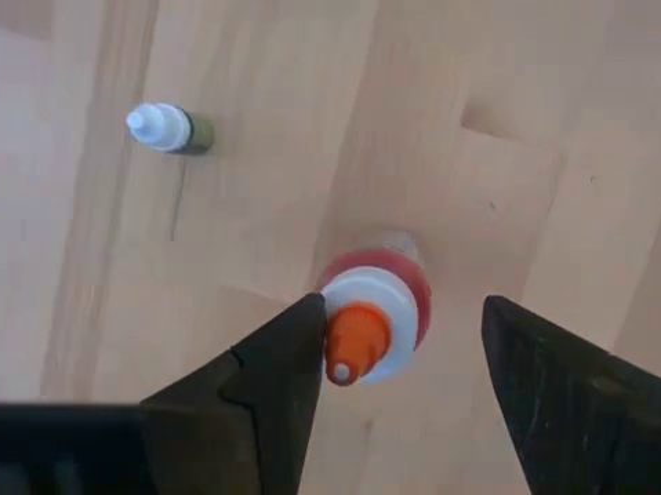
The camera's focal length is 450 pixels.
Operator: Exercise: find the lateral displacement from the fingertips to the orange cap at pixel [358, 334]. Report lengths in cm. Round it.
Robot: left 1 cm
